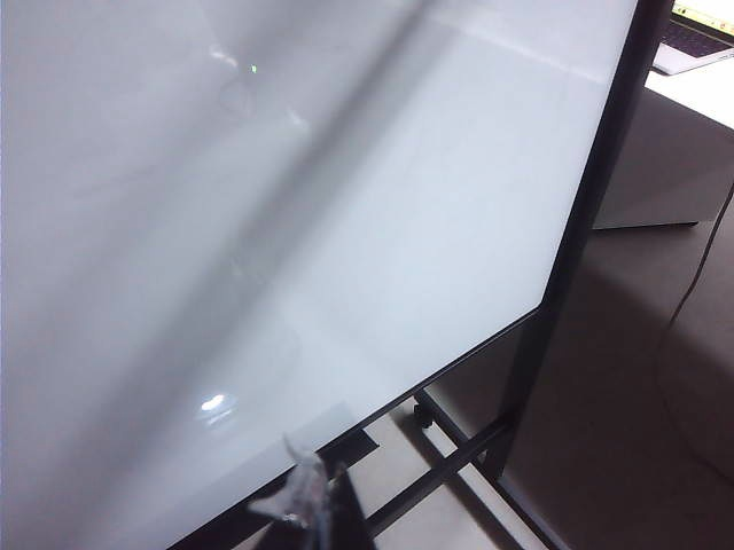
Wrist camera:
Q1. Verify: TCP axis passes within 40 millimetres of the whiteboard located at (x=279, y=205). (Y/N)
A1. N.

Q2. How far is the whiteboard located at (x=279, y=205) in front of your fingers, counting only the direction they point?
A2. About 262 millimetres, forward only.

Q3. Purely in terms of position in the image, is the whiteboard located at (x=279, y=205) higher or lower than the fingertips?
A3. The whiteboard located at (x=279, y=205) is higher in the image.

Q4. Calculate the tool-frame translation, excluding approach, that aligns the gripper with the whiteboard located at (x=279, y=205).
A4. You'd move 59 millimetres to the left and 48 millimetres down.

